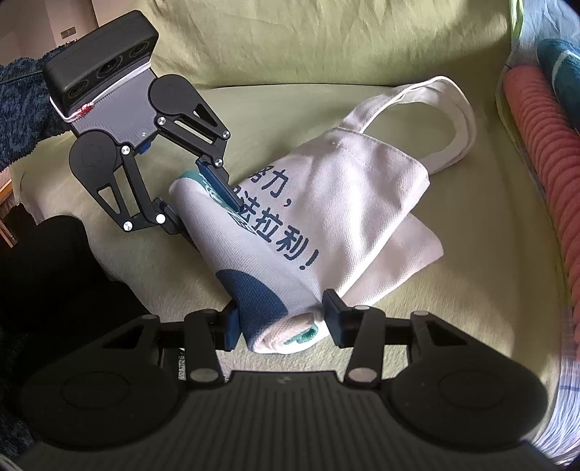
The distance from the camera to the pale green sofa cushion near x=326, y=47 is 48.5 centimetres.
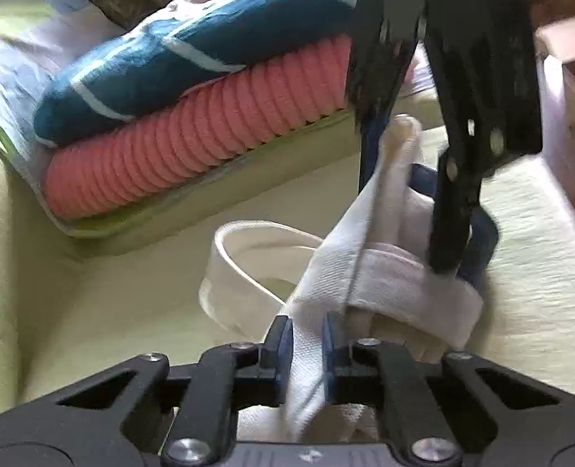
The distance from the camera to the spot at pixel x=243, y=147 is 44.4 centimetres.
